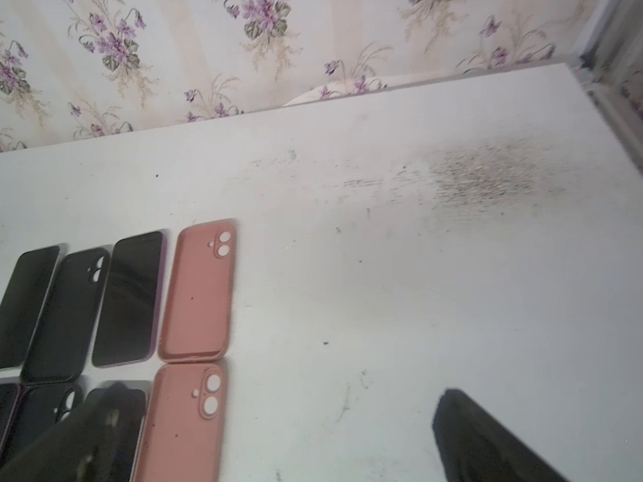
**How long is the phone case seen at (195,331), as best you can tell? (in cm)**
Approximately 15 cm

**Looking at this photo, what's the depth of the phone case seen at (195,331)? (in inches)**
Approximately 14 in

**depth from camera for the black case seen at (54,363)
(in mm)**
Approximately 366 mm

